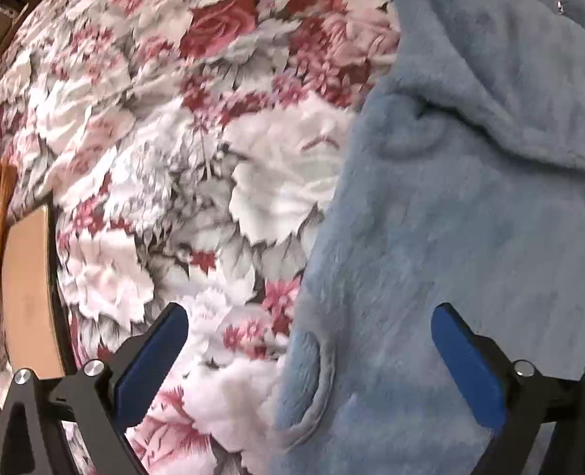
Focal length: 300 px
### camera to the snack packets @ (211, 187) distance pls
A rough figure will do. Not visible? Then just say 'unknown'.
unknown

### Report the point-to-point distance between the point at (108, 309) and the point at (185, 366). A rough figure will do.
3 in

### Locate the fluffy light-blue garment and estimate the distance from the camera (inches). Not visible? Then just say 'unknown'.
(494, 206), 5 in

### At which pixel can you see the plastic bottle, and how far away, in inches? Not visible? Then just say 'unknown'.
unknown

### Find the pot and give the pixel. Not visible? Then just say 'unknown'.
unknown

